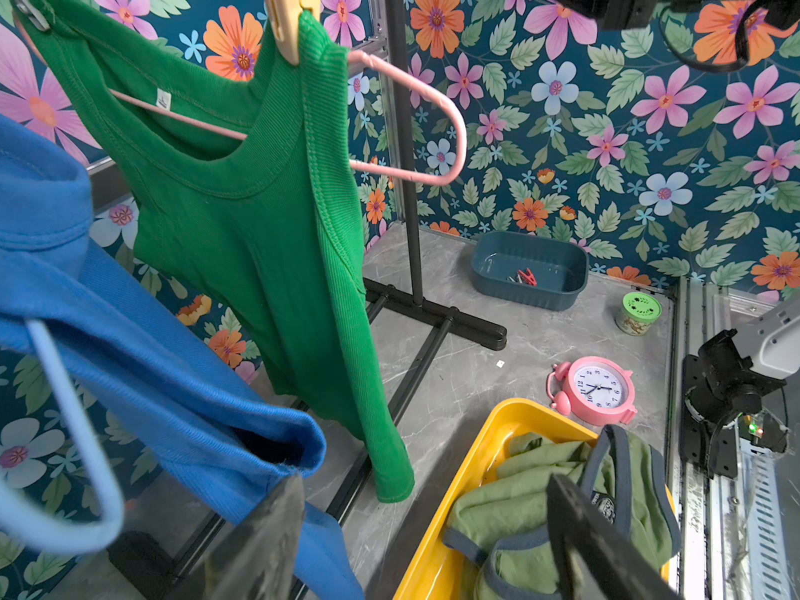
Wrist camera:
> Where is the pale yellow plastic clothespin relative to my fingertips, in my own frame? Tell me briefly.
You'd move 58 mm to the left, 122 mm up and 110 mm forward.
